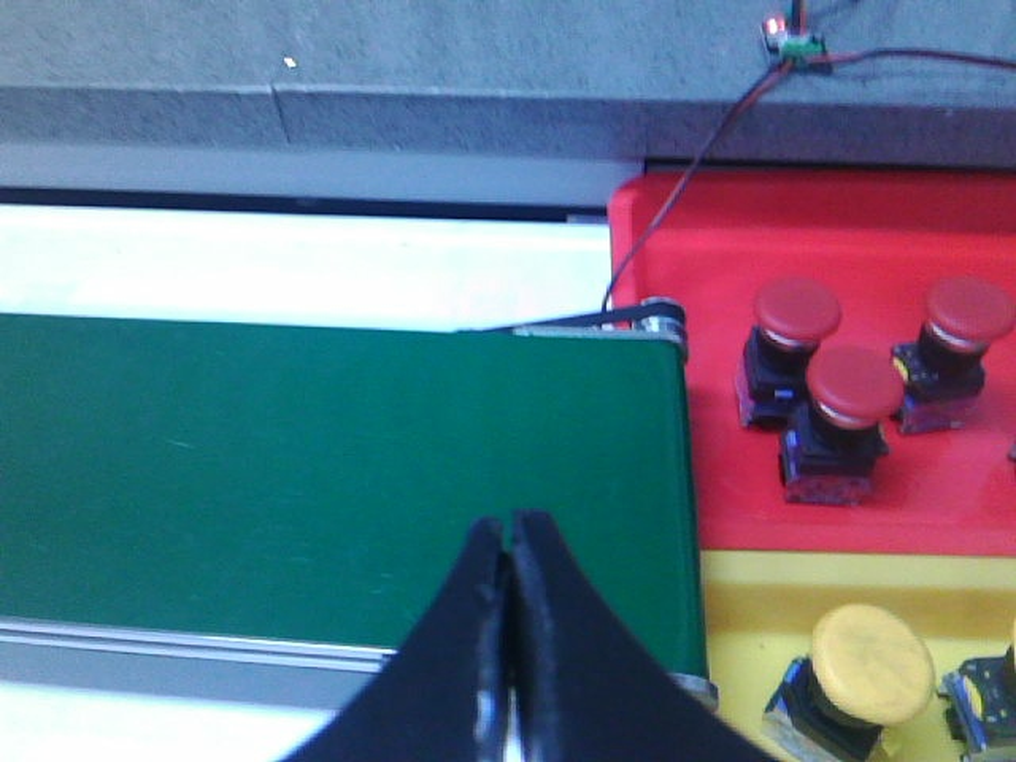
Would rotating the camera to the left push the yellow cap near (873, 667) further from the centre of view? yes
Which way should the gripper drift, right or left, to bump into the yellow cap near (873, 667)? right
Suppose the wrist-camera picture is spun 180 degrees. Of the red button near (796, 308) or the yellow cap near (873, 667), which ends up closer to the image's top? the yellow cap
Trimming the picture strip by strip from its bottom, does the yellow cap near (873, 667) survive longer than the red button near (796, 308)? no
